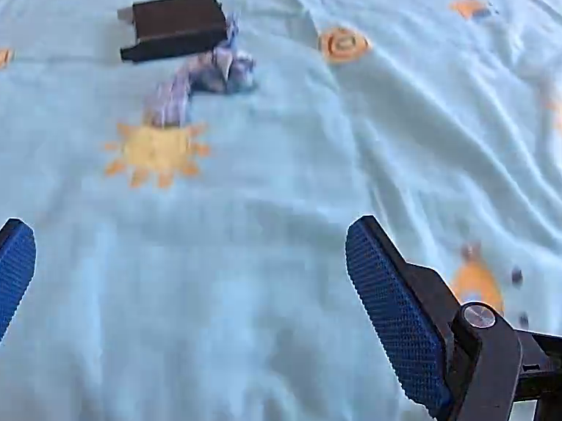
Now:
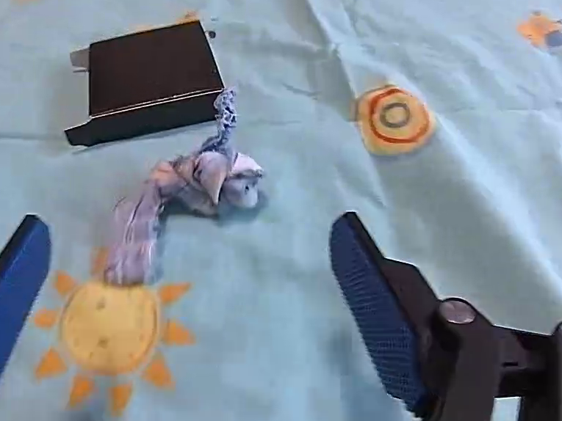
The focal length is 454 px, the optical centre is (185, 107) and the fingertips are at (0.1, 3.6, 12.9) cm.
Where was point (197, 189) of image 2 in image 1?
[214, 70]
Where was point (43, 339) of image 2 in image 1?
[110, 156]
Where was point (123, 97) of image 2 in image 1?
[160, 30]
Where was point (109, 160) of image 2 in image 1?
[149, 69]
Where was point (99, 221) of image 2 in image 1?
[146, 97]
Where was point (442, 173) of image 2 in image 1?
[376, 72]
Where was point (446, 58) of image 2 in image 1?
[388, 19]
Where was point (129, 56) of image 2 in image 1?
[163, 9]
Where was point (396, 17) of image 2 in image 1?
out of view
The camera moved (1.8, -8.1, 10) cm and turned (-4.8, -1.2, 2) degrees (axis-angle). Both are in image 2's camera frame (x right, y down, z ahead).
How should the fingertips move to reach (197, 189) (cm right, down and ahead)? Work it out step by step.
In image 1: (214, 70)
Lens distortion: small
Without the rotation = (214, 70) rotated by (4.8, 1.2, -2) degrees = (222, 30)
Parallax in y = 30 - 189 = -159 px
Pixels from centre = 30 - 107 = -77 px
Depth = (focal length * move down - pixels from centre * move ahead) / parallax = (454 * (-8.1) - (-77) * 10) / (-159) = (-3677.4 - (-770)) / (-159) = -2907.4 / (-159) = 18.3 cm
Right of the camera = (x - centre x) * depth / focal length = (197 - 185) * 18.3 / 454 = 0.5 cm
Down from the camera = (y - centre y) * depth / focal length = (189 - 107) * 18.3 / 454 = 3.3 cm
Offset = (right, down, depth) - fingertips = (0.5, 3.3, 18.3) - (0.1, 3.6, 12.9) = (0.4, -0.3, 5.4) cm
If I closed now, would that point be between the fingertips? no
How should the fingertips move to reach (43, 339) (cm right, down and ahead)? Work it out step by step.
In image 1: (110, 156)
Lens distortion: too large to triangulate
Estimated depth ~ 15.1 cm
Right of the camera ~ -5.4 cm
Down from the camera ~ 8.9 cm
Offset = (right, down, depth) - fingertips = (-5.4, 8.9, 15.1) - (0.1, 3.6, 12.9) = (-5.5, 5.3, 2.2) cm
If I closed now, would that point be between the fingertips? no
